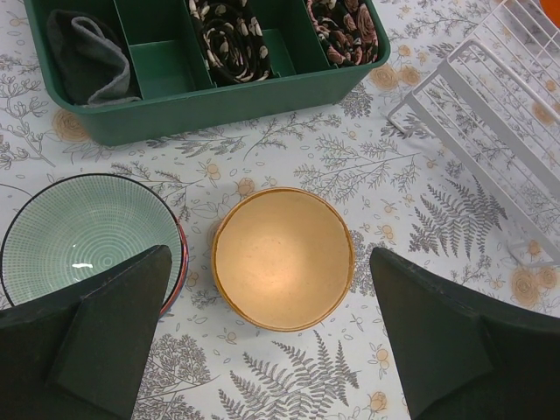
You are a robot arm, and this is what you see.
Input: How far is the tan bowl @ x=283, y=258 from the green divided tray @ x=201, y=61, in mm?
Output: About 193mm
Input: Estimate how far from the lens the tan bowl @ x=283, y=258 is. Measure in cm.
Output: About 31.9cm
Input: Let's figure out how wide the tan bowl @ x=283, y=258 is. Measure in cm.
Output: About 11.1cm
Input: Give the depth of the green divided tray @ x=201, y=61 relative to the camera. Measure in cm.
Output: About 30.7cm
